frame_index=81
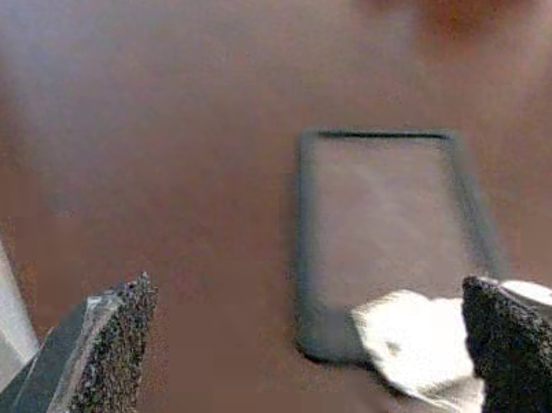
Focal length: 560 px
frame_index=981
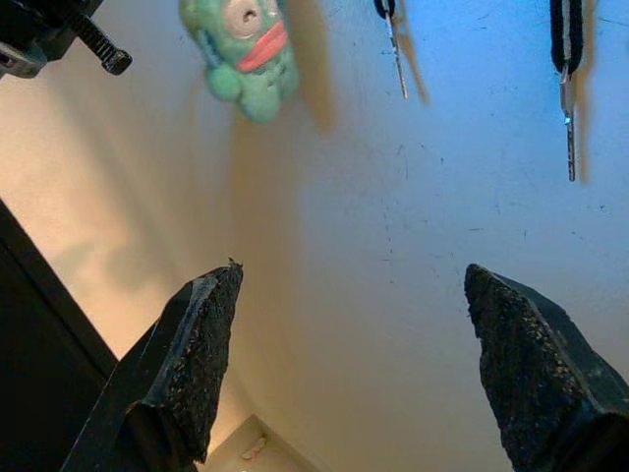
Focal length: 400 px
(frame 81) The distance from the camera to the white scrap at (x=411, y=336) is 5.8 inches.
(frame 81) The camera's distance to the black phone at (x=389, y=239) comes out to 7.1 inches.
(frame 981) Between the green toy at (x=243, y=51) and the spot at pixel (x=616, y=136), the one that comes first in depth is the spot at pixel (x=616, y=136).
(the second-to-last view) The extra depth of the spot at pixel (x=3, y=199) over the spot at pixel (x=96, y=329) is 4.6 inches.
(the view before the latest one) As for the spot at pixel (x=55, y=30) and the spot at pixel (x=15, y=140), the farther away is the spot at pixel (x=55, y=30).
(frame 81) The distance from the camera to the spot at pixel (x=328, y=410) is 5.3 inches.
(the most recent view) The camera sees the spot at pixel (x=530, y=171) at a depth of 7.8 inches.
